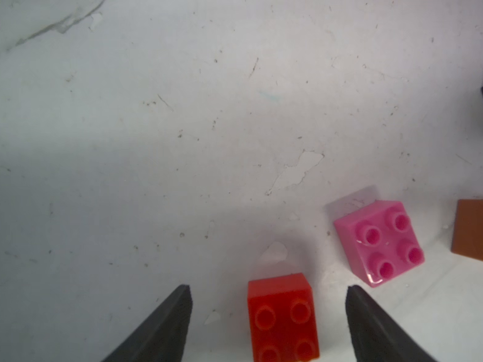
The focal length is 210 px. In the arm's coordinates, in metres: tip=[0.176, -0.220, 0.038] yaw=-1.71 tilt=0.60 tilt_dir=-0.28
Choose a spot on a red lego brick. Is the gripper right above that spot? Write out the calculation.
Red lego brick: pixel (282, 322)
Going straight down, the gripper lands at: (270, 296)
Offset right in the picture ≈ 0.005 m
Offset up in the picture ≈ -0.010 m
Picture right, in the arm's axes = (cos(yaw), sin(yaw)) = (cos(-1.71), sin(-1.71)) = (-0.139, -0.990)
Picture up, in the arm's axes = (-sin(yaw), cos(yaw)) = (0.990, -0.139)
Move = offset right · picture right + offset up · picture up = 0.005 · (-0.139, -0.990) + (-0.010) · (0.990, -0.139) = (-0.011, -0.004) m
Target = tip + move = (0.176, -0.220) + (-0.011, -0.004) = (0.165, -0.224) m
Distance to move = √((-0.011)² + (-0.004)²) = 0.012 m
Lined up (within 0.02 m)? 0.012 < 0.02, so yes
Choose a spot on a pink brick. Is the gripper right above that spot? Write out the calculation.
Pink brick: pixel (376, 233)
Going straight down, the gripper lands at: (270, 296)
Offset right in the picture ≈ 0.051 m
Offset up in the picture ≈ 0.026 m
Picture right, in the arm's axes = (cos(yaw), sin(yaw)) = (cos(-1.71), sin(-1.71)) = (-0.139, -0.990)
Picture up, in the arm's axes = (-sin(yaw), cos(yaw)) = (0.990, -0.139)
Move = offset right · picture right + offset up · picture up = 0.051 · (-0.139, -0.990) + 0.026 · (0.990, -0.139) = (0.019, -0.054) m
Target = tip + move = (0.176, -0.220) + (0.019, -0.054) = (0.195, -0.274) m
Distance to move = √(0.019² + (-0.054)²) = 0.057 m
Lined up (within 0.02 m)? 0.057 ≥ 0.02, so no
